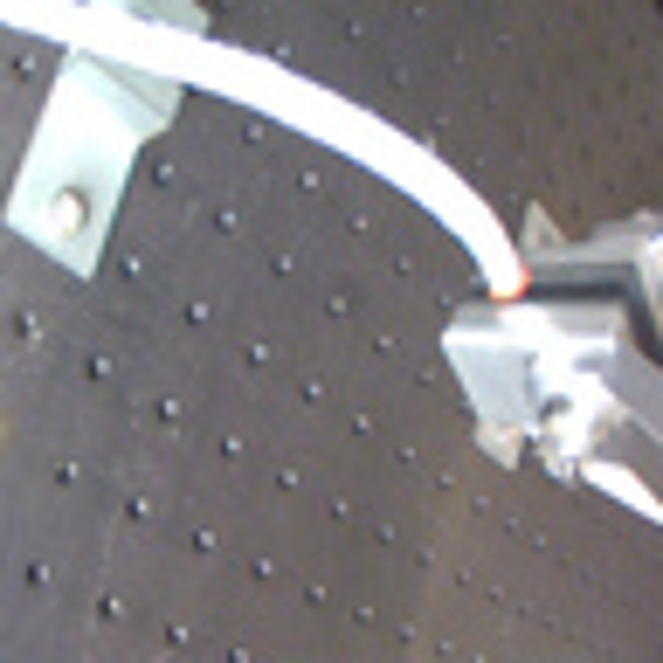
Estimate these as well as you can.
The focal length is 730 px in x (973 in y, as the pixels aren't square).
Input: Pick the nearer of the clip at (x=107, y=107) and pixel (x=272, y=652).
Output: the clip at (x=107, y=107)
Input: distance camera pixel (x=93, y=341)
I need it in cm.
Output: about 20.8 cm
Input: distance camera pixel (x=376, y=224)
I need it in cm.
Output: about 27.4 cm
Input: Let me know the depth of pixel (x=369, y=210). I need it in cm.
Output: about 27.2 cm
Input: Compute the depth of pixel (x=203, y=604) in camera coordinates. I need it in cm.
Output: about 23.2 cm
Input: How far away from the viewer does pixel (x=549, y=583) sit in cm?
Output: about 34.7 cm
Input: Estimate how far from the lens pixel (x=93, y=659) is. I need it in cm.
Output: about 20.9 cm
